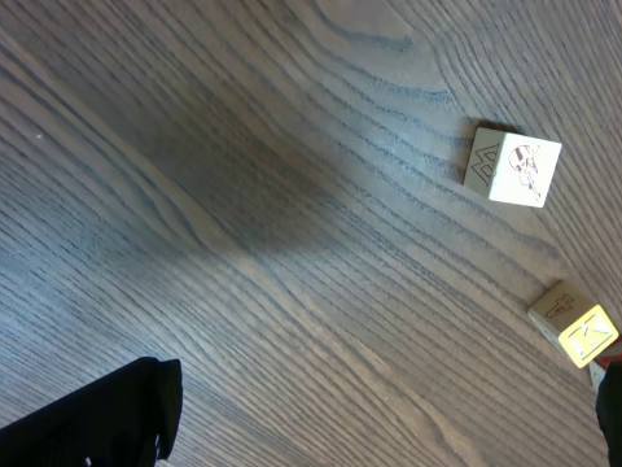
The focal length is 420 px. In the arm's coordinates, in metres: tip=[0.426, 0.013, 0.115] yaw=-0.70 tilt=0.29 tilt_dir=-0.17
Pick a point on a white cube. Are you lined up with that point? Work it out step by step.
White cube: at (511, 166)
Where the gripper would land: (310, 229)
Gap right in the image ≈ 0.087 m
Gap up in the image ≈ 0.032 m
Image right, in the arm's axes = (cos(yaw), sin(yaw)) = (cos(-0.70), sin(-0.70)) = (0.765, -0.644)
Image up, in the arm's axes = (-sin(yaw), cos(yaw)) = (0.644, 0.765)
Move = gap right × image right + gap up × image up = 0.087 × (0.765, -0.644) + 0.032 × (0.644, 0.765) = (0.087, -0.032) m
Target = tip + move = (0.426, 0.013) + (0.087, -0.032) = (0.513, -0.019) m
Length of the move = √(0.087² + (-0.032)²) = 0.093 m
Lined up (within 0.02 m)? 0.093 ≥ 0.02, so no
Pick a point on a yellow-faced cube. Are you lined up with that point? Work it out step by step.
Yellow-faced cube: at (569, 317)
Where the gripper would land: (310, 229)
Gap right in the image ≈ 0.135 m
Gap up in the image ≈ -0.051 m
Image right, in the arm's axes = (cos(yaw), sin(yaw)) = (cos(-0.70), sin(-0.70)) = (0.765, -0.644)
Image up, in the arm's axes = (-sin(yaw), cos(yaw)) = (0.644, 0.765)
Move = gap right × image right + gap up × image up = 0.135 × (0.765, -0.644) + (-0.051) × (0.644, 0.765) = (0.070, -0.126) m
Target = tip + move = (0.426, 0.013) + (0.070, -0.126) = (0.496, -0.113) m
Length of the move = √(0.070² + (-0.126)²) = 0.144 m
Lined up (within 0.02 m)? 0.144 ≥ 0.02, so no
